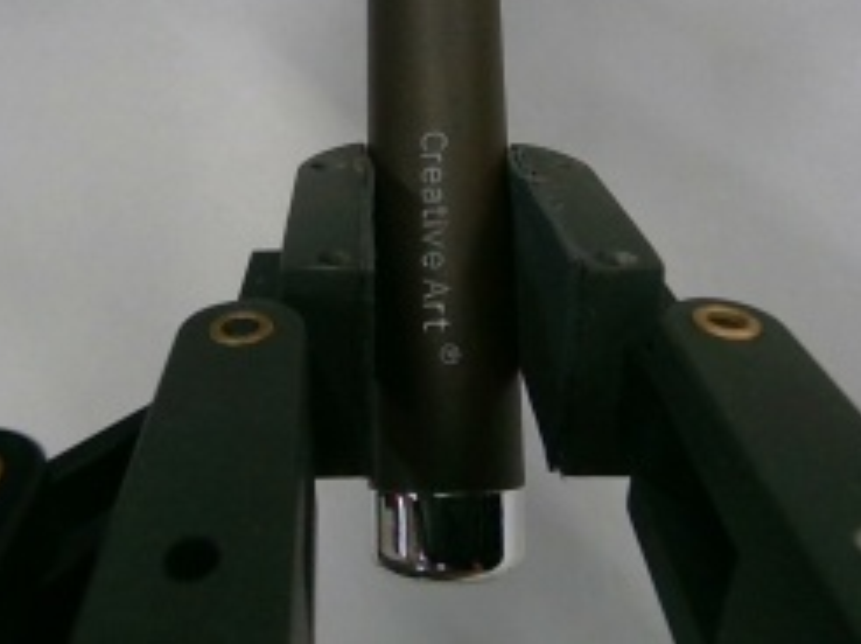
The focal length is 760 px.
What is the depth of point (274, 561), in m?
0.047
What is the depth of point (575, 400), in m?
0.074
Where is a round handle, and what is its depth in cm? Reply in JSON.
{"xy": [439, 159], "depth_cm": 8.3}
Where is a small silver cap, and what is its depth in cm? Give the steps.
Location: (439, 533)
Endpoints: (379, 535), (516, 535)
Span in pixels = 516 − 379 = 137 px
Actual span ≈ 1.4 cm
Distance from the camera = focal length × actual span / span in pixels = 760 × 1.4 / 137 = 7.8 cm
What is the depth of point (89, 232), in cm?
19.1
